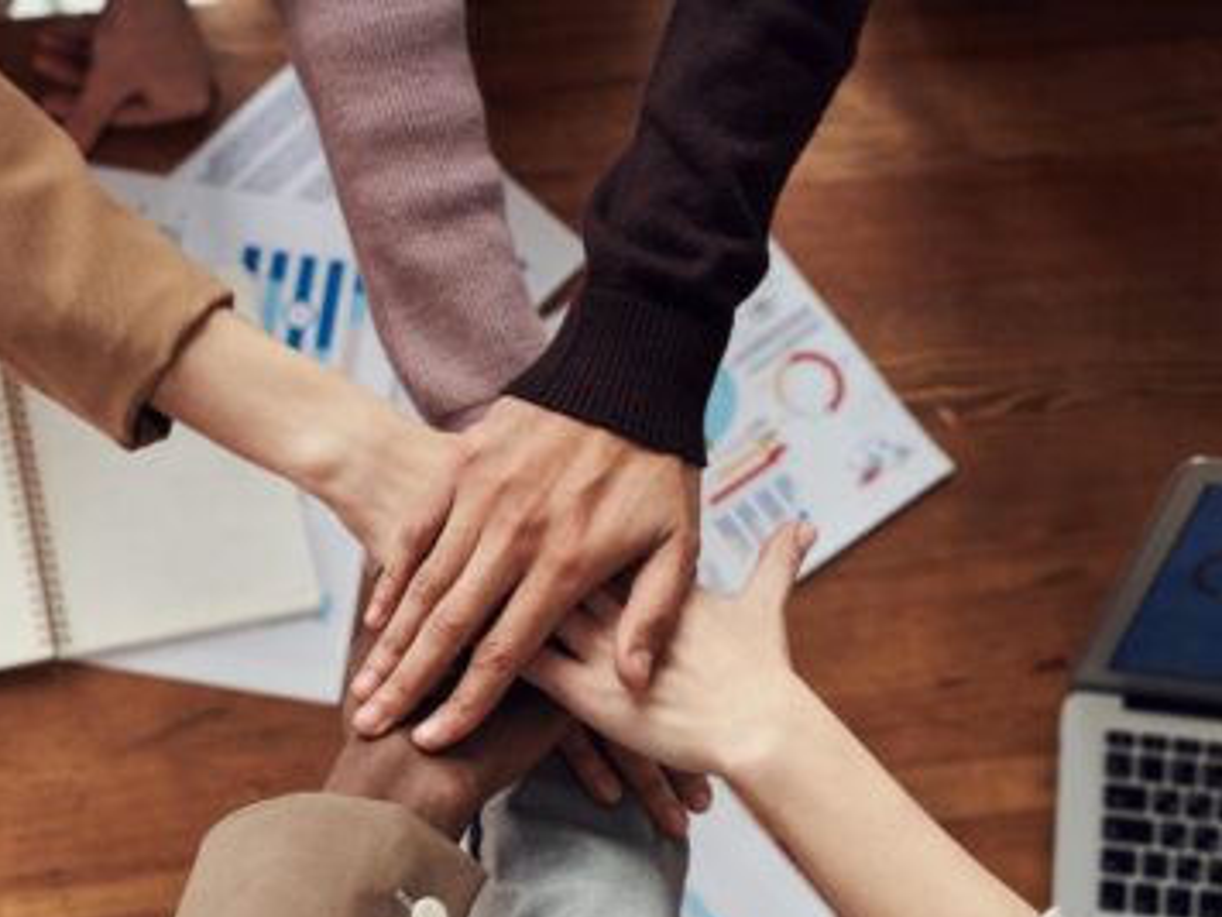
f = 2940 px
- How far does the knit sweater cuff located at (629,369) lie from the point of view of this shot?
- approx. 1.38 metres
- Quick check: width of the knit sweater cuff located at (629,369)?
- approx. 0.08 metres
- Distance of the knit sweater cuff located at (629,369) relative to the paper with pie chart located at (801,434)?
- approx. 0.20 metres
